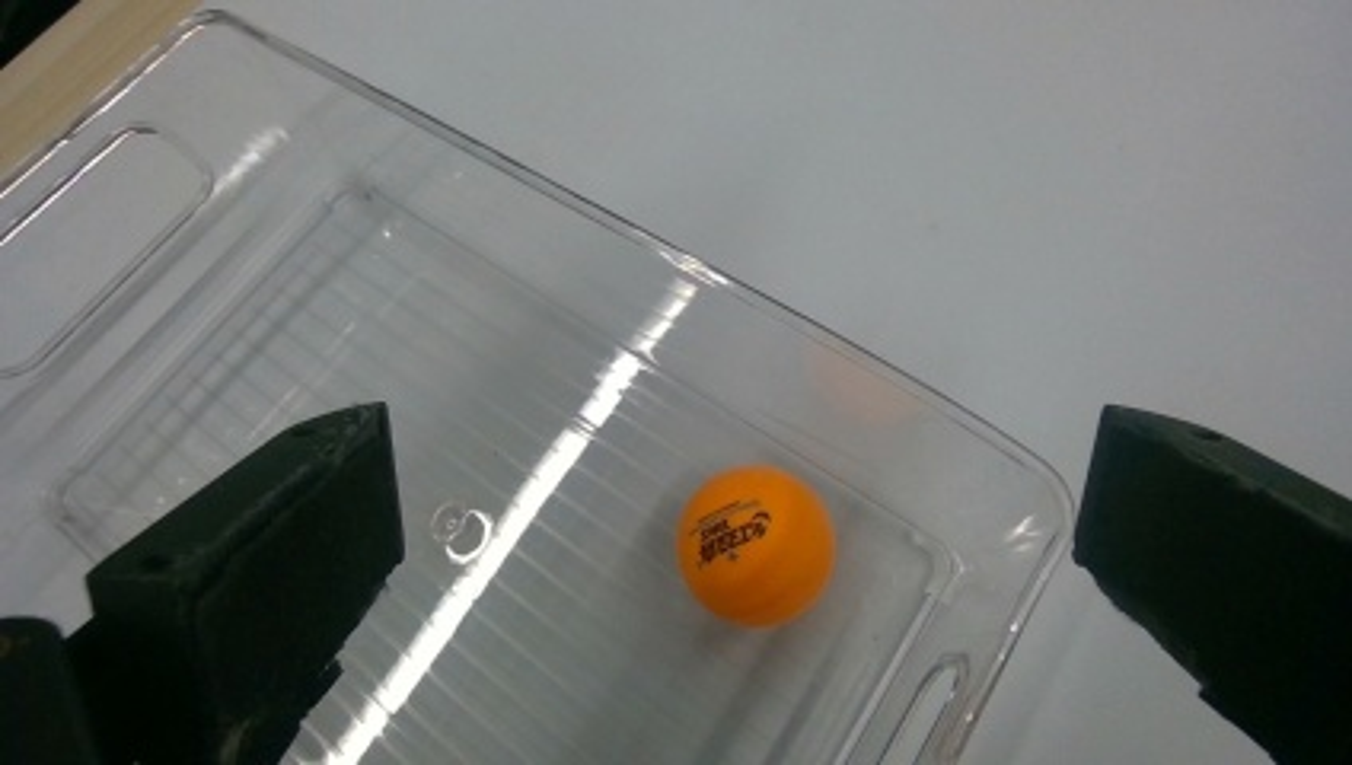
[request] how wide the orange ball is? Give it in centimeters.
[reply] 3.9
